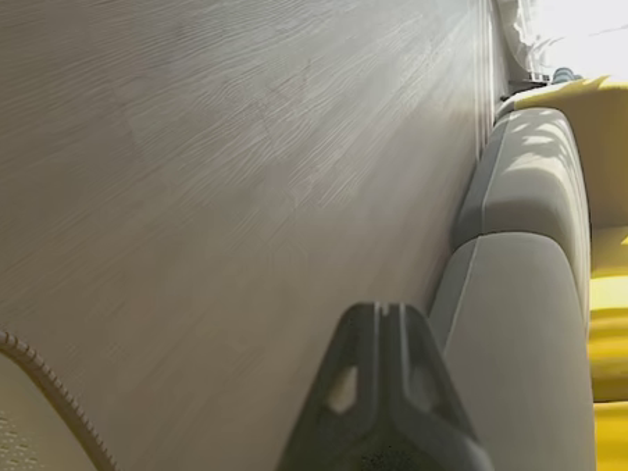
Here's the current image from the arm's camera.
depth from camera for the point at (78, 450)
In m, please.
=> I'd say 0.46 m.
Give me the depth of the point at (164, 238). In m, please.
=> Depth: 0.82 m.
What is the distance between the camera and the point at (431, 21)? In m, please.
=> Its depth is about 2.22 m.
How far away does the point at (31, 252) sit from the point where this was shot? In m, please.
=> Around 0.65 m.
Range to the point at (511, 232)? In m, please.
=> Its depth is about 1.84 m.
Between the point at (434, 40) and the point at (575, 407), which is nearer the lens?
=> Should be the point at (575, 407).
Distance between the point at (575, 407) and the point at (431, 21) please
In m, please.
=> Roughly 1.39 m.
